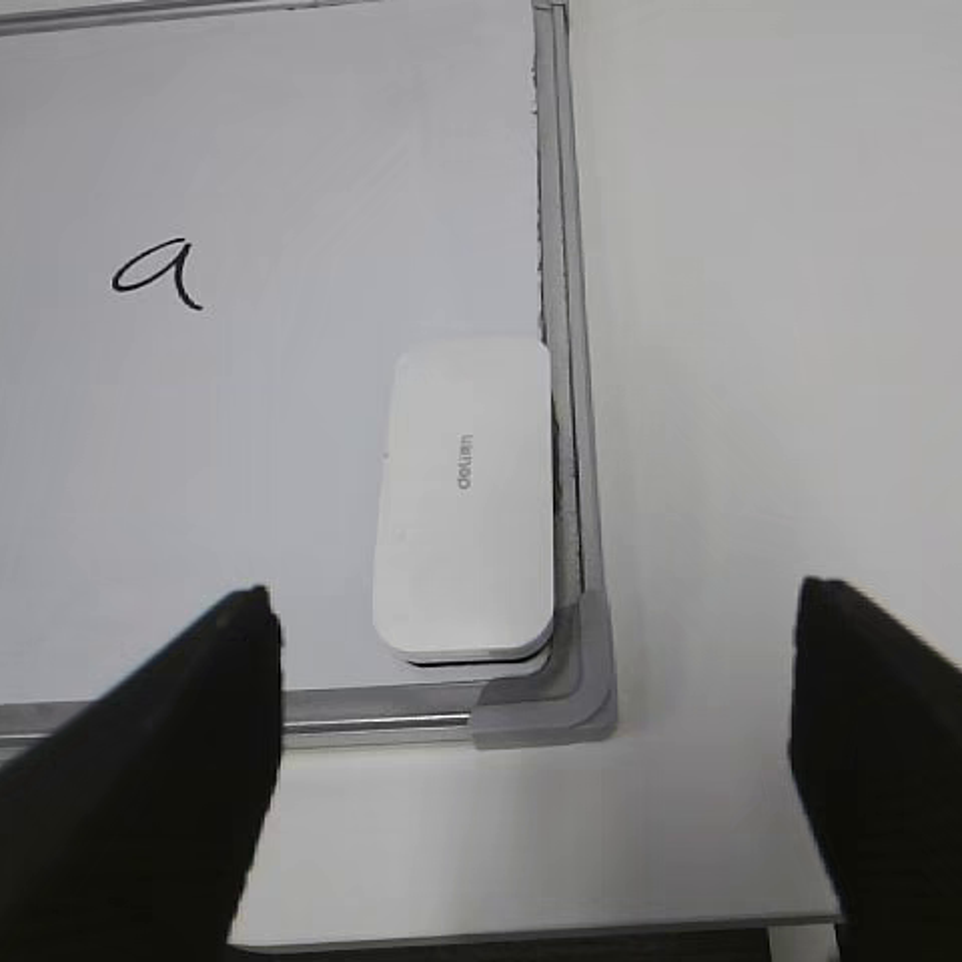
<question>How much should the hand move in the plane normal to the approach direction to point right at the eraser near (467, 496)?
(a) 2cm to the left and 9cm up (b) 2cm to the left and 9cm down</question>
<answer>b</answer>
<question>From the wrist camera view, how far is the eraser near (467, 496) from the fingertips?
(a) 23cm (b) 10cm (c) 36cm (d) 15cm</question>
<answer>a</answer>
